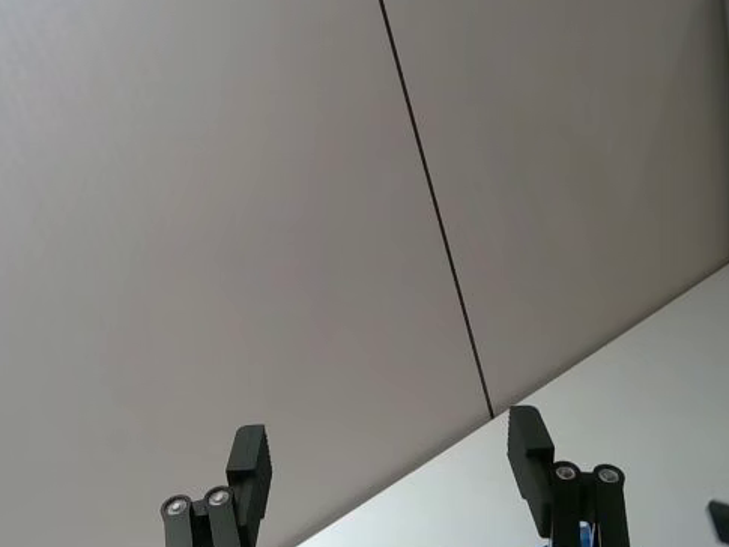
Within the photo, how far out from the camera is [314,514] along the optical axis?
0.559 metres

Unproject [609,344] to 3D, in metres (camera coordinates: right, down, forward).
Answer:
(0.282, 0.082, 0.684)

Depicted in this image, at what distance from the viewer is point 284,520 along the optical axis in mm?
546

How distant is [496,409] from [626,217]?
0.851 ft

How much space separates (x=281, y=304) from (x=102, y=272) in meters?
0.141

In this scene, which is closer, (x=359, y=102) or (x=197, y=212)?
(x=197, y=212)

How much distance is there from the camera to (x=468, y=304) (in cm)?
58.7

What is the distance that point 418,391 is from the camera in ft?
1.913

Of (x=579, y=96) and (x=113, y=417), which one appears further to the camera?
(x=579, y=96)

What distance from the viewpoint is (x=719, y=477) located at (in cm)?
48.7

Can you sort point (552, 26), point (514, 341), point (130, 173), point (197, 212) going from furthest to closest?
point (514, 341) → point (552, 26) → point (197, 212) → point (130, 173)

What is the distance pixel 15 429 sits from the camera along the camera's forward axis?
42.8cm

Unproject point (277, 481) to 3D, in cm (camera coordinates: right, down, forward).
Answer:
(-7.7, 18.3, 53.4)

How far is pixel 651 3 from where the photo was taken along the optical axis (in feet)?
2.001

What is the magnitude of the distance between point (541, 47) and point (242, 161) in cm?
31.5

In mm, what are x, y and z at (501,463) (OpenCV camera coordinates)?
(129, 179, 569)

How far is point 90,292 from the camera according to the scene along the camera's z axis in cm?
43.2

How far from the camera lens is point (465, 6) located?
516mm

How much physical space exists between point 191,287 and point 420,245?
20.7 cm

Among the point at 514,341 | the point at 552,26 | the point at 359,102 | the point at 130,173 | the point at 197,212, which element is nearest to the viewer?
the point at 130,173

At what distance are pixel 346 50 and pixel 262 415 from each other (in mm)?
315

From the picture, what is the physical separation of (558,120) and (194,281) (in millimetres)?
386

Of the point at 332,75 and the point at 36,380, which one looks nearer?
the point at 36,380
